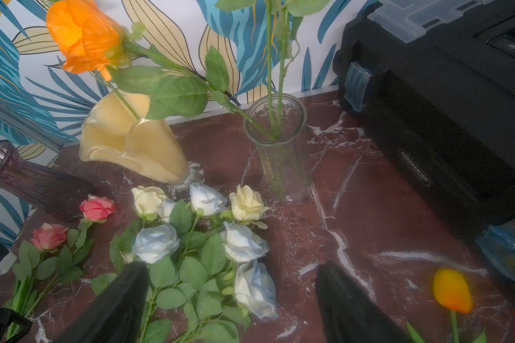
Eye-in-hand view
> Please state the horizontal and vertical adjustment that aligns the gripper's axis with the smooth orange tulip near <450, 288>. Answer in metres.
0.272 to the right, 0.183 down
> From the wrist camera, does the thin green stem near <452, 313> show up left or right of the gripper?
right
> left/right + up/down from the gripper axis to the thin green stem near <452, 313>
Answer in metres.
0.275 to the right, 0.210 down
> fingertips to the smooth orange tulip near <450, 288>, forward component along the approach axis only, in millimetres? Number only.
113
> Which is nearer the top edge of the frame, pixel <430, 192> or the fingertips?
pixel <430, 192>
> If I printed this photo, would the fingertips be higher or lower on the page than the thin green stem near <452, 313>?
higher
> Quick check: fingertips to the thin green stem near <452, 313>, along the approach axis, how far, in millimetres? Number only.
101
